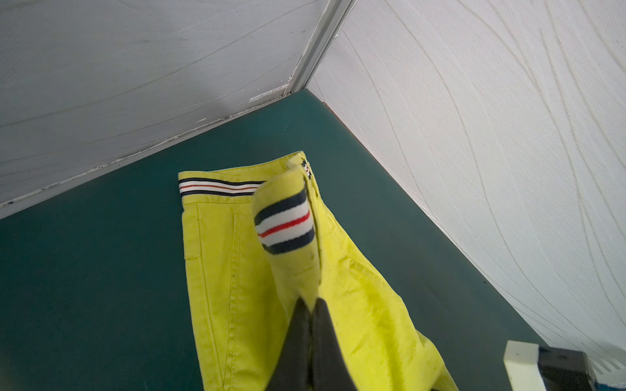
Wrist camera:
[request] Between the spot at (x=383, y=137) and the long pants at pixel (x=355, y=305), what's the distance (millimetres)? Answer in JSON.
[reply] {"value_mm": 341}
[request] Find the distance between the long pants at pixel (x=355, y=305) and the camera. Measure in millimetres. Answer in JSON.
[reply] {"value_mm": 265}
[request] I'm checking: the spot at (x=168, y=257) further than 91 mm from the camera? Answer in JSON.
[reply] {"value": true}
[request] Determine the distance from the spot at (x=168, y=257) to the spot at (x=292, y=45). Measure in millimetres. Answer in JSON.
[reply] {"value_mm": 380}
